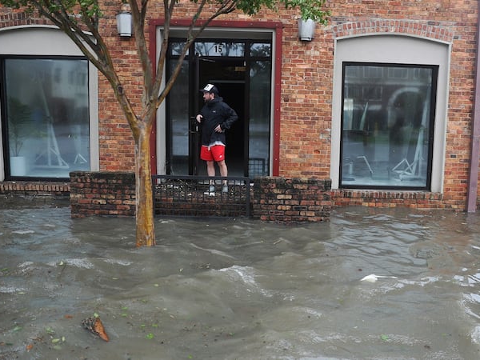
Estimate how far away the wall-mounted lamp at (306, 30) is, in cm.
865.6
